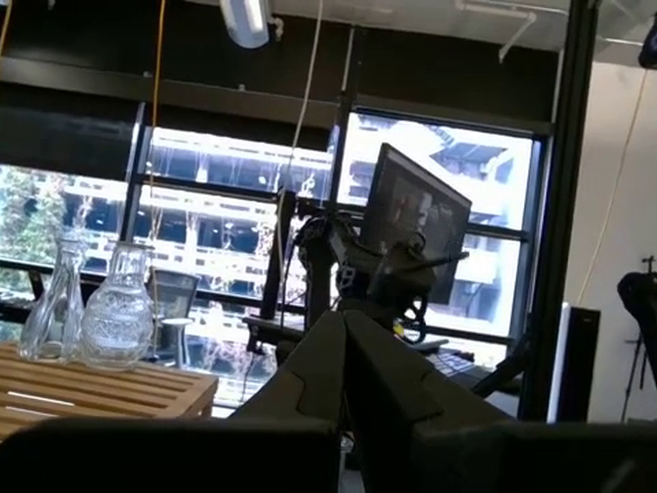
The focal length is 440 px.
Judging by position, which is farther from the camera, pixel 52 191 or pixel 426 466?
pixel 52 191

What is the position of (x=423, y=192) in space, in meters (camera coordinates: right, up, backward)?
(0.263, 0.151, -1.263)

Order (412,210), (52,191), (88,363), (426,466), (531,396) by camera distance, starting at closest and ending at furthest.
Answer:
(426,466)
(88,363)
(531,396)
(412,210)
(52,191)

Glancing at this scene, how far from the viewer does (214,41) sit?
10.616 ft

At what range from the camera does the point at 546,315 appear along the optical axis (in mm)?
718

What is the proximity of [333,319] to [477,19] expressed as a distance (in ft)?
12.171

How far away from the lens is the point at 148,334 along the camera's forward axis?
46.2cm

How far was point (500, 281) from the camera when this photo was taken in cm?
355.5

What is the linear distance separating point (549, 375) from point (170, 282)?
114.75 inches

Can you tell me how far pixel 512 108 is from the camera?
3471 millimetres

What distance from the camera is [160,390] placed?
1.318 ft

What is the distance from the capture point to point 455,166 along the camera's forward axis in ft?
11.403

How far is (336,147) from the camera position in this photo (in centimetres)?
330.0

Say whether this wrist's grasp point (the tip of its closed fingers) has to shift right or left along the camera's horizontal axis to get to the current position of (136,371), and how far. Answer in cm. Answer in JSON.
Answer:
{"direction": "left", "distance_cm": 20.8}

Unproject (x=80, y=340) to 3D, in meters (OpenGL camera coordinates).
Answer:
(-0.256, -0.097, -0.436)

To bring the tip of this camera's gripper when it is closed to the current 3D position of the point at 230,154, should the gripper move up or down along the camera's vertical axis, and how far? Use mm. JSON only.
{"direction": "up", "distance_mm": 707}

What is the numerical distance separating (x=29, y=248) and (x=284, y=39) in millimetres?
2428

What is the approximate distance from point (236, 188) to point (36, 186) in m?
1.456

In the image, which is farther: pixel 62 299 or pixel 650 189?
pixel 650 189

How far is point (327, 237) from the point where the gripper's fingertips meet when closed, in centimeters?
69.6

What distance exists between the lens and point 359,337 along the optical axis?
8.8 centimetres

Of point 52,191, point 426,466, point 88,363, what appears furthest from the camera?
point 52,191

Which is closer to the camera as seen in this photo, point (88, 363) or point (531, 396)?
point (88, 363)

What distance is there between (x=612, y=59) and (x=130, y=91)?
3.525 meters

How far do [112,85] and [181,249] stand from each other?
1.299 metres

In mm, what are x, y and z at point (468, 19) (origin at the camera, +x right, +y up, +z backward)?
(1001, 1628, -3257)

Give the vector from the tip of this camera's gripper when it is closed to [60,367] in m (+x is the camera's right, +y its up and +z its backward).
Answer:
(-0.267, -0.100, -0.306)
